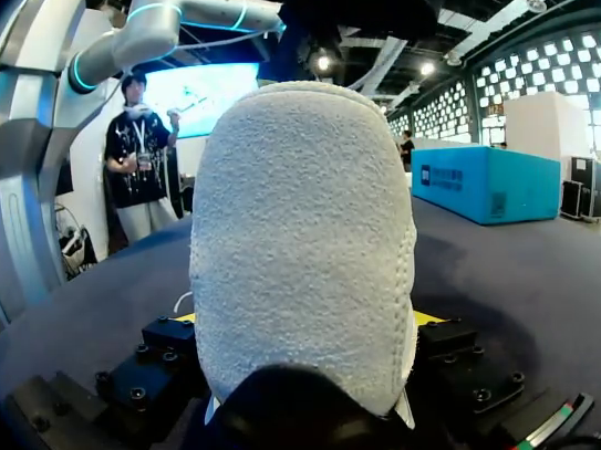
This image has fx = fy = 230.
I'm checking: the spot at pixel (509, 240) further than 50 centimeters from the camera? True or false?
false
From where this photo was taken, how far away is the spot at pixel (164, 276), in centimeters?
22.9 centimeters
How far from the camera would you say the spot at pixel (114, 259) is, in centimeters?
28.1 centimeters
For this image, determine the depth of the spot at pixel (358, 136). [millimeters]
53 millimeters
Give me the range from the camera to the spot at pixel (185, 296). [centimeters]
19.2 centimeters
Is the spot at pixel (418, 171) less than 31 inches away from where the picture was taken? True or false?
true
